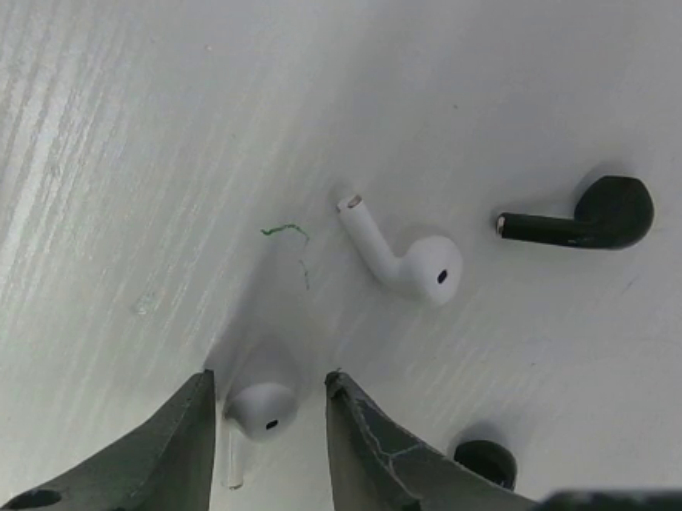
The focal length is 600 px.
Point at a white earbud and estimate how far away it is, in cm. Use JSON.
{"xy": [427, 274], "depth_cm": 13.2}
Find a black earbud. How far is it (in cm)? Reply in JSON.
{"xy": [615, 210], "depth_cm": 13.0}
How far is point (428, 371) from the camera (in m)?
0.15
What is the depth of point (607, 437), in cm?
16.2
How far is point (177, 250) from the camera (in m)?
0.14
